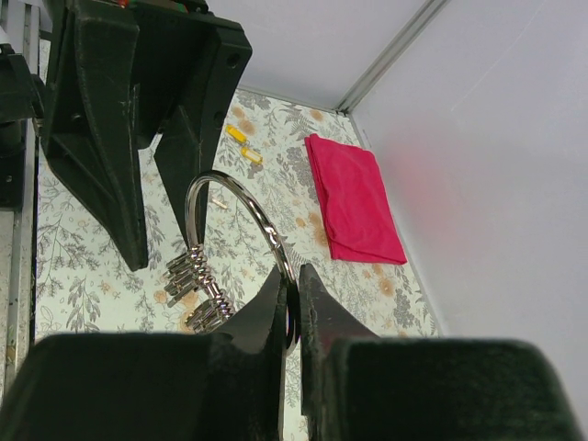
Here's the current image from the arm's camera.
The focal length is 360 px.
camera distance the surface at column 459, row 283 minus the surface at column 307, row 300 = 0.661 m
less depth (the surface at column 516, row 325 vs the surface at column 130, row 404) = the surface at column 130, row 404
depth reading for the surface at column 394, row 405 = 0.030 m
